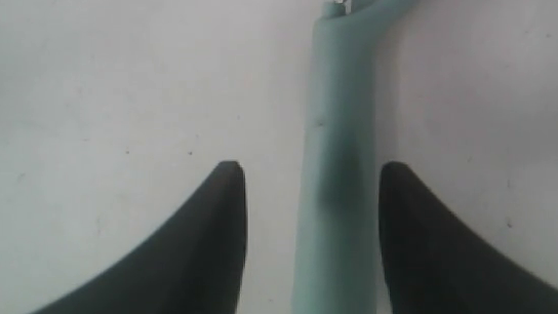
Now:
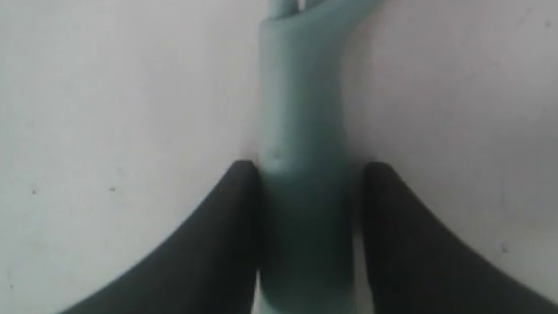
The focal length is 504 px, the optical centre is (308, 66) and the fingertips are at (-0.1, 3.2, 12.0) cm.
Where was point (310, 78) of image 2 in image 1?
[351, 66]
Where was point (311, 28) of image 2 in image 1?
[355, 26]
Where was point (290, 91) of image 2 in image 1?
[335, 77]
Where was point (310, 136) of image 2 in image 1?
[348, 115]
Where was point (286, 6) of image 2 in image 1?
[336, 9]
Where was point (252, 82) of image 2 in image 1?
[303, 73]
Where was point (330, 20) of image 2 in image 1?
[370, 21]
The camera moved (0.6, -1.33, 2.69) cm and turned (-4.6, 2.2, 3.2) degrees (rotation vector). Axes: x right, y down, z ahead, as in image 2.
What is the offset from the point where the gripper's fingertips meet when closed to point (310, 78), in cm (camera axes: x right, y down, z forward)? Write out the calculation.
In image 1: (351, 66)
Lens distortion: small
Without the rotation = (351, 66) rotated by (4.6, -2.2, -3.2) degrees = (330, 24)
Parallax in y = 24 - 78 = -54 px
Pixels from centre = 24 - 66 = -42 px
Depth = (focal length · move down - pixels from centre · move ahead) / parallax = (504 · (-1.33) - (-42) · 2.69) / (-54) = (-670.32 - (-112.98)) / (-54) = -557.34 / (-54) = 10.3 cm
Right of the camera = (x - centre x) · depth / focal length = (310 - 308) · 10.3 / 504 = 0.0 cm
Down from the camera = (y - centre y) · depth / focal length = (78 - 66) · 10.3 / 504 = 0.2 cm
Offset = (right, down, depth) - fingertips = (0.0, 0.2, 10.3) - (-0.1, 3.2, 12.0) = (0.1, -3.0, -1.7) cm
Between the fingers? no
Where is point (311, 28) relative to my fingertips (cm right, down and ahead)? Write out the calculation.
In image 1: (355, 26)
Lens distortion: small
Without the rotation = (355, 26) rotated by (4.6, -2.2, -3.2) degrees = (332, -17)
Parallax in y = -17 - 28 = -45 px
Pixels from centre = -17 - 66 = -83 px
Depth = (focal length · move down - pixels from centre · move ahead) / parallax = (504 · (-1.33) - (-83) · 2.69) / (-45) = (-670.32 - (-223.27)) / (-45) = -447.05 / (-45) = 9.9 cm
Right of the camera = (x - centre x) · depth / focal length = (311 - 308) · 9.9 / 504 = 0.1 cm
Down from the camera = (y - centre y) · depth / focal length = (28 - 66) · 9.9 / 504 = -0.7 cm
Offset = (right, down, depth) - fingertips = (0.1, -0.7, 9.9) - (-0.1, 3.2, 12.0) = (0.2, -3.9, -2.1) cm
Between the fingers? no
